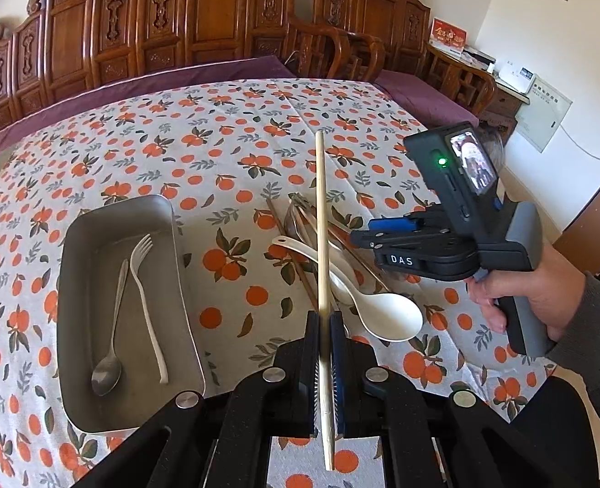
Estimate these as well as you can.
Of pixel (232, 367) and pixel (358, 324), the shallower in depth is pixel (232, 367).
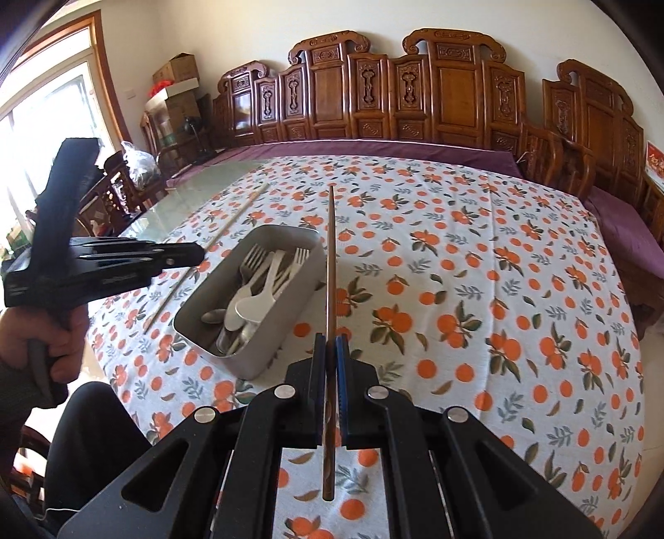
Of pixel (152, 357) and pixel (224, 390), the shallower in depth is pixel (224, 390).
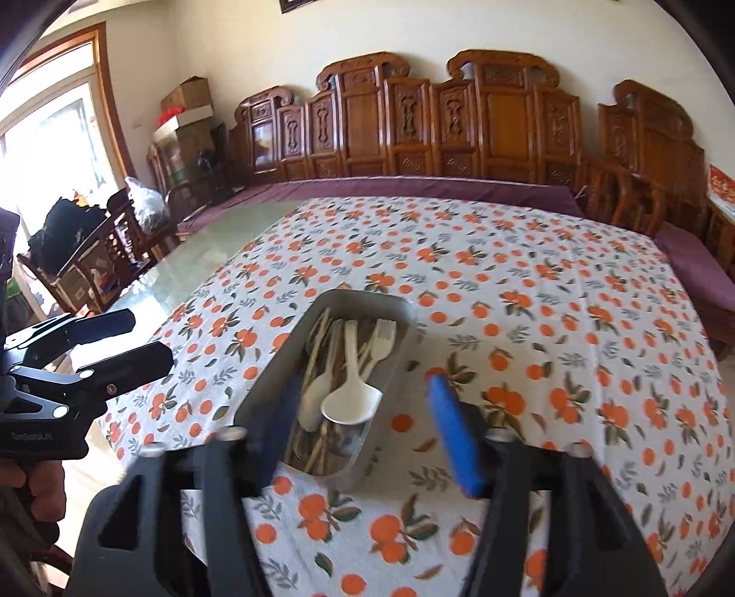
Of pixel (355, 523) and pixel (573, 244), the shallower in depth is pixel (355, 523).
